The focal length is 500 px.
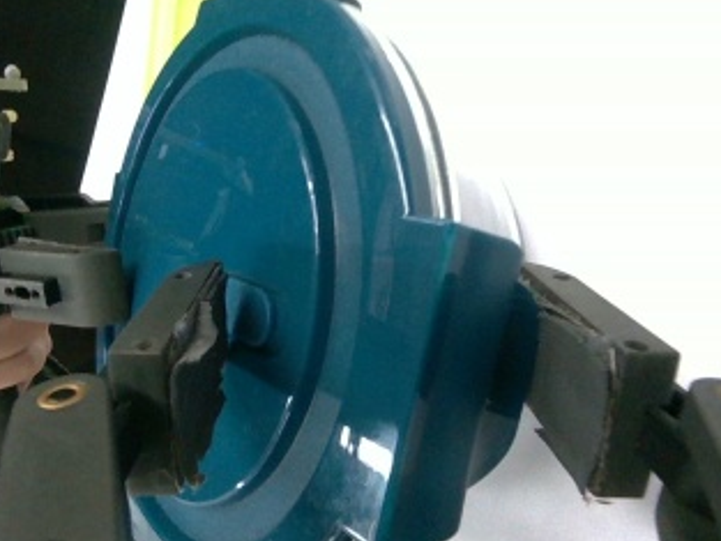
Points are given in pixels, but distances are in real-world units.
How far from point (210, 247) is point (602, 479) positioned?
0.099 metres

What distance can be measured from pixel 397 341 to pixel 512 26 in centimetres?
12.7

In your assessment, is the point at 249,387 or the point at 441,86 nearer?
the point at 249,387

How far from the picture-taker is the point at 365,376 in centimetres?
7.4

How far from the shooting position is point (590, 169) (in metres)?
0.132

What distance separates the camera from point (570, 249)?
132mm

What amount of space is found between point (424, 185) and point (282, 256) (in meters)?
0.030

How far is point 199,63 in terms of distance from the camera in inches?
5.56

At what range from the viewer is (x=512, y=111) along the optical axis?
0.151 meters

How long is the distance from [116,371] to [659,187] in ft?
0.394

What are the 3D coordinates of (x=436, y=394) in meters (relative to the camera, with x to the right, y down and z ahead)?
(0.011, 0.018, 0.073)

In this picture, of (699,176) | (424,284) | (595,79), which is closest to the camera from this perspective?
(424,284)

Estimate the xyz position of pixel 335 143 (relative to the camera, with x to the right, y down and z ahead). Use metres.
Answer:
(-0.004, -0.021, 0.083)

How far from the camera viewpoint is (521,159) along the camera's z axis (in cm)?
14.6

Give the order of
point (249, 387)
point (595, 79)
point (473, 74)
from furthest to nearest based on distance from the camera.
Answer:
point (473, 74) > point (595, 79) > point (249, 387)

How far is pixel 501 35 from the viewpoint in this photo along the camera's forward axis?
15.8 centimetres

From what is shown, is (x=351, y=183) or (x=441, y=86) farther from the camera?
(x=441, y=86)

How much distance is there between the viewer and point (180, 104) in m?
0.144

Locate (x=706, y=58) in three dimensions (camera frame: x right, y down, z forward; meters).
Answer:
(0.077, -0.048, 0.118)

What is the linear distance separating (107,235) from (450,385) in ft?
0.510

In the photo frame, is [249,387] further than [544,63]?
No

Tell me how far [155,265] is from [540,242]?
0.371 ft

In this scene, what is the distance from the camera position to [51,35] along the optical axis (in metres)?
0.928
